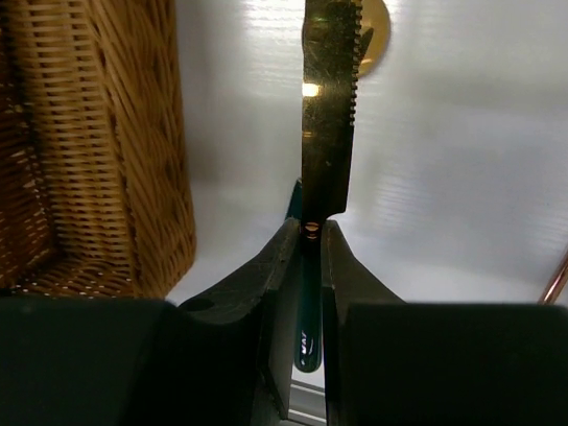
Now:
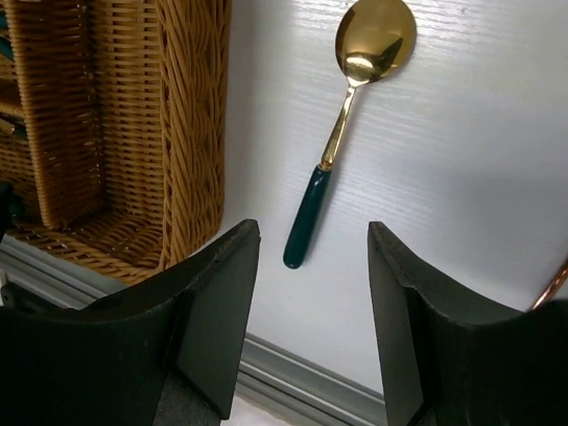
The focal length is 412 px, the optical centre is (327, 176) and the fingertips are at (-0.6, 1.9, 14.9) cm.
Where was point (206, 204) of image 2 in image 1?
[176, 236]
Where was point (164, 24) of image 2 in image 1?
[99, 40]
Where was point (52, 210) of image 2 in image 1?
out of view
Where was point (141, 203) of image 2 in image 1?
[100, 243]
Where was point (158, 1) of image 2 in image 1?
[87, 14]
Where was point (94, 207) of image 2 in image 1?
[45, 256]
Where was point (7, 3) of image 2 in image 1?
out of view
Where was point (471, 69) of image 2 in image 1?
[455, 55]
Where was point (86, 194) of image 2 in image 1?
[33, 243]
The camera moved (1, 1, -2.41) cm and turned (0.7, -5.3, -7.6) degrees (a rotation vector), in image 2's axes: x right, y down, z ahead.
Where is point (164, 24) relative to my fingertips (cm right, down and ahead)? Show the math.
Same point in image 1: (99, 40)
Lens distortion: small
Without the rotation = (99, 40) rotated by (-0.7, 5.3, 7.6) degrees = (166, 26)
Parallax in x = 166 - 164 = 2 px, too small to triangulate
Estimated depth: about 20.4 cm
Right of the camera = (x - centre x) * depth / focal length = (164 - 327) * 20.4 / 412 = -8.1 cm
Down from the camera = (y - centre y) * depth / focal length = (24 - 176) * 20.4 / 412 = -7.5 cm
From the fingertips = (right, down, depth) - fingertips = (-8.1, -7.5, 20.4) - (-0.6, 1.9, 14.9) = (-7.5, -9.4, 5.5) cm
Would closing now pinch that exact spot? no
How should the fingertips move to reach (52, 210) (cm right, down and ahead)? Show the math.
Same point in image 1: out of view, so can't triangulate
Estimated depth: about 29.4 cm
Right of the camera: about -19.9 cm
Down from the camera: about 2.4 cm
From the fingertips = (right, down, depth) - fingertips = (-19.9, 2.4, 29.4) - (-0.6, 1.9, 14.9) = (-19.3, 0.5, 14.5) cm
Would closing now pinch that exact spot? no
